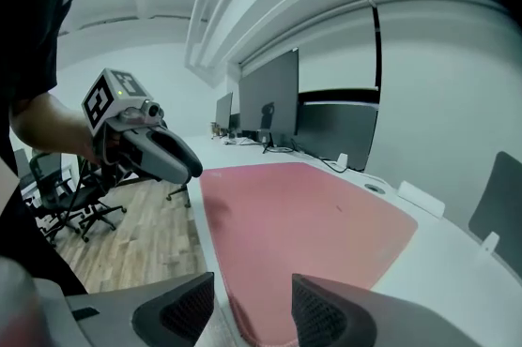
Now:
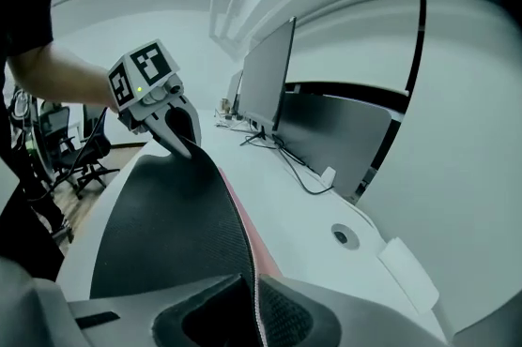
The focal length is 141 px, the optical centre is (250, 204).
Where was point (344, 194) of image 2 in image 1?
[357, 168]
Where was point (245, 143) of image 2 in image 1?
[265, 152]
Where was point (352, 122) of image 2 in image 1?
[350, 119]
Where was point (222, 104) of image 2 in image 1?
[212, 128]
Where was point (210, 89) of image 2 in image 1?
[194, 117]
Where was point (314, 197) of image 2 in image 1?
[341, 175]
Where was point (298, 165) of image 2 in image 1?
[315, 159]
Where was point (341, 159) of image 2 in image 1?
[348, 146]
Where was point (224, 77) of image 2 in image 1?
[205, 103]
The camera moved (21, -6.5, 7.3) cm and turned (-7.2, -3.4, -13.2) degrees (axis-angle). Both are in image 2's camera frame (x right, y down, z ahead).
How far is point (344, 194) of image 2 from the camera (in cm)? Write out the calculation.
Match in image 1: (357, 168)
Lens distortion: too large to triangulate
Estimated depth ≈ 35.4 cm
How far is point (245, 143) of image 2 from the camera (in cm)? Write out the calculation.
Match in image 1: (265, 152)
Lens distortion: small
Corrected for the turn = (265, 152) rotated by (7.2, 3.4, 13.2) degrees = (289, 136)
Parallax in x = 289 - 245 = 44 px
Pixels from centre = 289 - 250 = 39 px
Depth = (focal length × move right - pixels from centre × move ahead) / parallax = (141 × 21 - 39 × 7.3) / 44 = (2961 - 284.7) / 44 = 2676.3 / 44 = 60.8 cm
